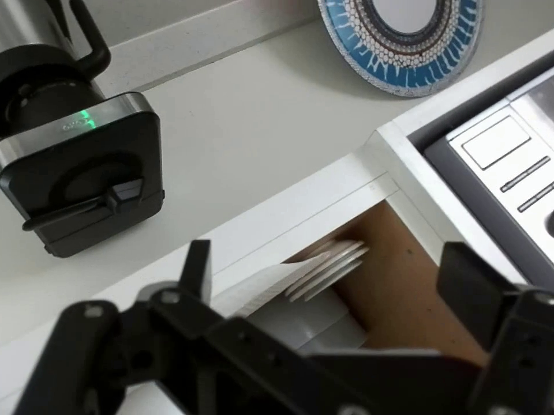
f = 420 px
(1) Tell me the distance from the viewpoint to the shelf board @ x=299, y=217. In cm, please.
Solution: about 34.5 cm
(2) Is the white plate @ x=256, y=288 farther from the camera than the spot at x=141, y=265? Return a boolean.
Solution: false
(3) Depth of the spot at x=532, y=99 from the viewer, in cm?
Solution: about 42.8 cm
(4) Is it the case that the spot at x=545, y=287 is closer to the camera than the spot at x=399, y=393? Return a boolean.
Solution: false
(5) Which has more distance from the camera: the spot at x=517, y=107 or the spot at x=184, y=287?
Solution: the spot at x=517, y=107
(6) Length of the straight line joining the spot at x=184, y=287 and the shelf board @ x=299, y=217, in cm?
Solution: about 22.8 cm
